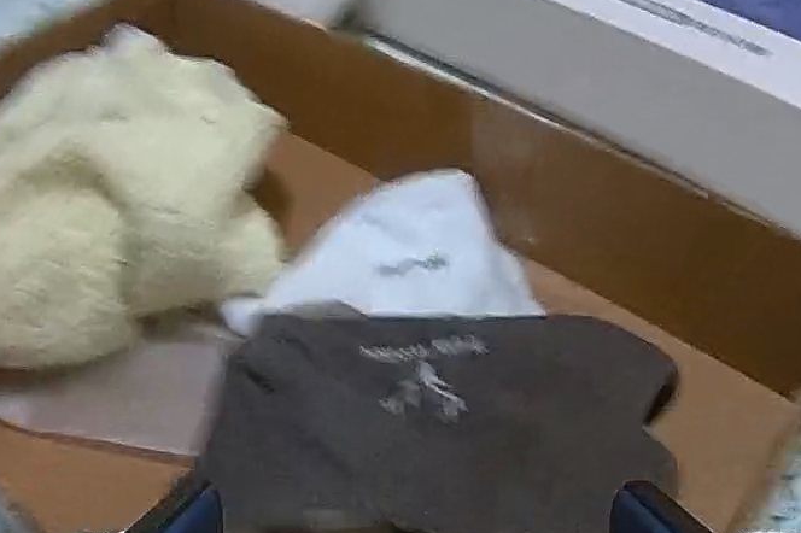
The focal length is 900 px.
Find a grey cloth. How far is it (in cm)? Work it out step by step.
Position in the image: (431, 426)
Opposite edges: (218, 401), (661, 444)
Apparent size = √((661 - 218)² + (444 - 401)²) = 445 px
Real size ≈ 11.9 cm
Distance = focal length × real size / apparent size = 900 × 11.9 / 445 = 24.1 cm
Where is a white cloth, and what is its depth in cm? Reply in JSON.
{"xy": [419, 251], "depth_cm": 30.9}
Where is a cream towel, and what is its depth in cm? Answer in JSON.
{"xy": [80, 221], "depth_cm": 28.0}
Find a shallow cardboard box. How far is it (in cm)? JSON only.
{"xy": [660, 221], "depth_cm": 30.0}
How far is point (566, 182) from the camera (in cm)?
31.8
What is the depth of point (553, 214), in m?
0.33
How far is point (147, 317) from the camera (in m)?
0.30
